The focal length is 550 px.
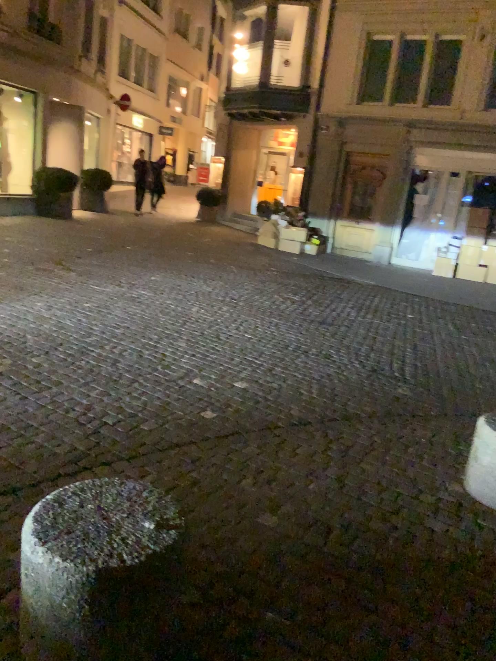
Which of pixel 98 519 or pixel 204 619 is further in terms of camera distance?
pixel 204 619

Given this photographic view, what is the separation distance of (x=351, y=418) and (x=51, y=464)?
1959 millimetres

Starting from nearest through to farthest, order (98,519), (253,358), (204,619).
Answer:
(98,519) → (204,619) → (253,358)

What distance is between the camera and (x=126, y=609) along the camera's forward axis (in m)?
1.51

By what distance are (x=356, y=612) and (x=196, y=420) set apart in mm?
1642

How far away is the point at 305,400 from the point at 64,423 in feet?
5.50

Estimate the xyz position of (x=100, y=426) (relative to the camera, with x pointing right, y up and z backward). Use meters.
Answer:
(-0.83, -0.58, -3.11)

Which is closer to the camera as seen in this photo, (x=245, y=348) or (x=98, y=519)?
(x=98, y=519)

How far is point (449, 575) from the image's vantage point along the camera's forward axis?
86.5 inches

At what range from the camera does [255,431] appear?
131 inches

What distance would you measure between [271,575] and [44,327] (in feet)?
10.5

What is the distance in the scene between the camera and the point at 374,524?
2.50m

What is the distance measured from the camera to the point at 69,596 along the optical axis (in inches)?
58.0

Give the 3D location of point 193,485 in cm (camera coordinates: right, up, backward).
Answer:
(-26, -78, -263)

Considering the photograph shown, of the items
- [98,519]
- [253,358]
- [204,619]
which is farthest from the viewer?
[253,358]

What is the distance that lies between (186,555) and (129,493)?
0.89 feet

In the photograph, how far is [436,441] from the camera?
350cm

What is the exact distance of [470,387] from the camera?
15.5 feet

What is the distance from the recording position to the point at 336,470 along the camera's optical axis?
2959 millimetres

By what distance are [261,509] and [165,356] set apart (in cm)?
211

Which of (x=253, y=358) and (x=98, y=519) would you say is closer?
(x=98, y=519)

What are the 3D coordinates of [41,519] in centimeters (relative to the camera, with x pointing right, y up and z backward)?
(-60, -57, -161)

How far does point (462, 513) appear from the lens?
8.79ft
